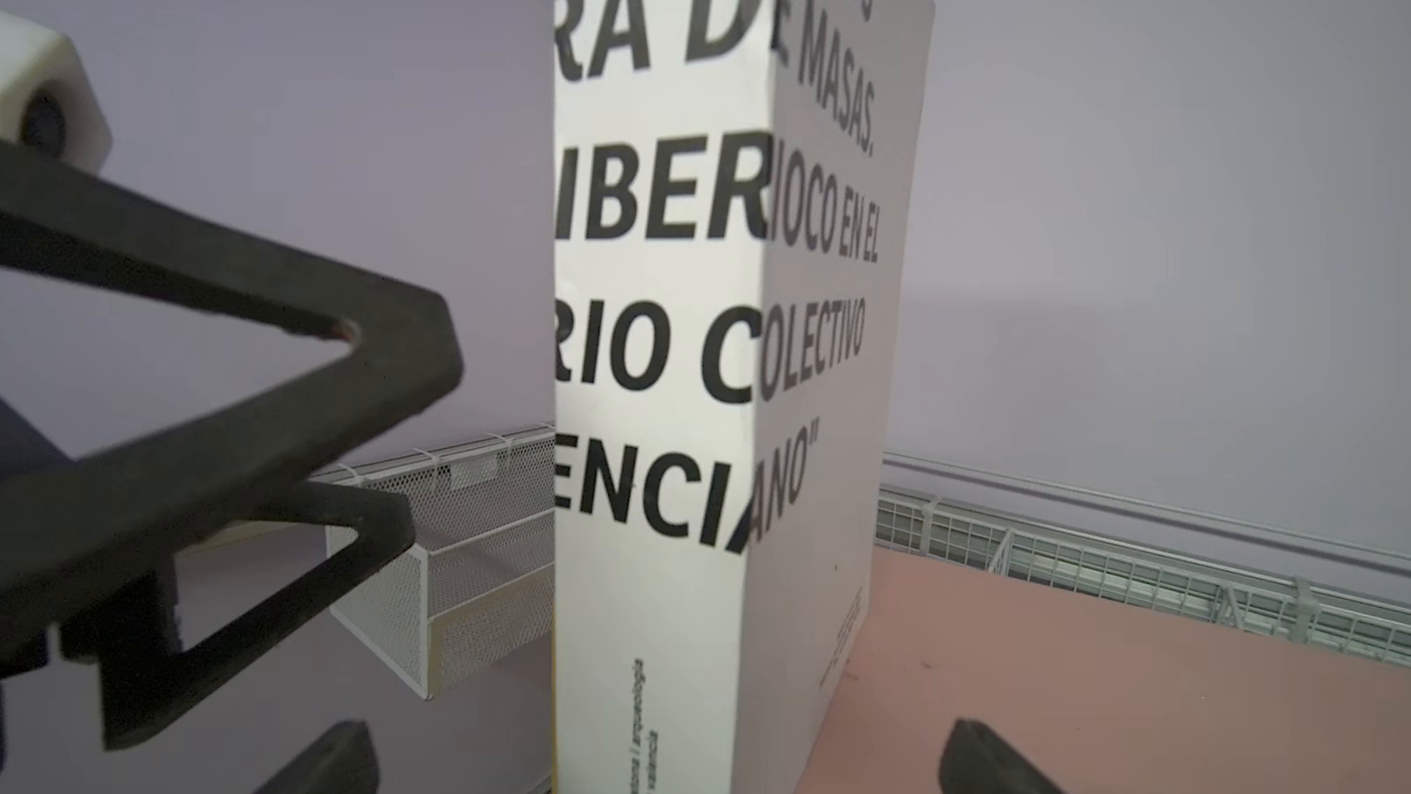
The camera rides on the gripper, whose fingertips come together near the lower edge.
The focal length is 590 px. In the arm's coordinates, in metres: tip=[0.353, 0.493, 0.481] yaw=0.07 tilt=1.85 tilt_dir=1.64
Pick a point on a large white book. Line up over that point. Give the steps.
Large white book: pixel (737, 27)
Going straight down, the gripper lands: below the image
Offset right in the image ≈ 0.012 m
Offset up in the image ≈ 0.017 m
Image right, in the arm's axes = (cos(yaw), sin(yaw)) = (cos(0.07), sin(0.07)) = (0.998, 0.070)
Image up, in the arm's axes = (-sin(yaw), cos(yaw)) = (-0.070, 0.998)
Move = offset right × image right + offset up × image up = 0.012 × (0.998, 0.070) + 0.017 × (-0.070, 0.998) = (0.011, 0.018) m
Goal = tip + move = (0.353, 0.493) + (0.011, 0.018) = (0.364, 0.511) m
Length of the move = √(0.011² + 0.018²) = 0.021 m
Lined up before moving (within 0.02 m)? 0.021 ≥ 0.02, so no
